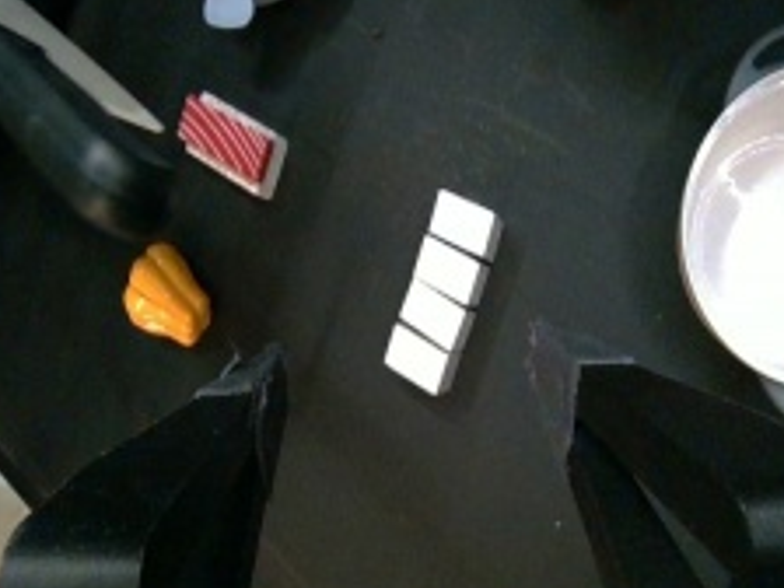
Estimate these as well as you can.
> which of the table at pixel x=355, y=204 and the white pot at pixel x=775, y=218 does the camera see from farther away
The table.
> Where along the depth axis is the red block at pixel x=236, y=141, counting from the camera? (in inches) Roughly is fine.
18in.
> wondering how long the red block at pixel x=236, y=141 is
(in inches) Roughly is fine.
4in.
